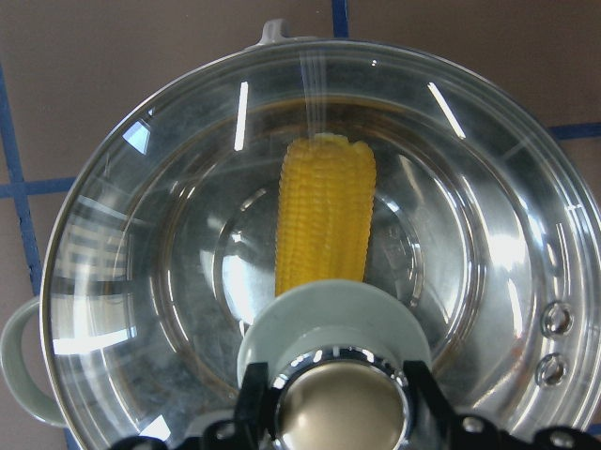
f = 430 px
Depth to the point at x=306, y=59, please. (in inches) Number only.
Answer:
6.9
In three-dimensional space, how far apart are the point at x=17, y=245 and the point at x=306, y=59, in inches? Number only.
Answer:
10.7
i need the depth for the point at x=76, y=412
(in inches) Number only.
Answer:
7.6
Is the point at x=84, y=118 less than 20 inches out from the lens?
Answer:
Yes.
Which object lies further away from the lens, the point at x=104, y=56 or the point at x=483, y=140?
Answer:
point at x=104, y=56
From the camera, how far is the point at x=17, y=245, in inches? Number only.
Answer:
12.6
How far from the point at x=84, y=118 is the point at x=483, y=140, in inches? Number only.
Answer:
10.3
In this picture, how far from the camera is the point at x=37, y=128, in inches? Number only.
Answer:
12.0
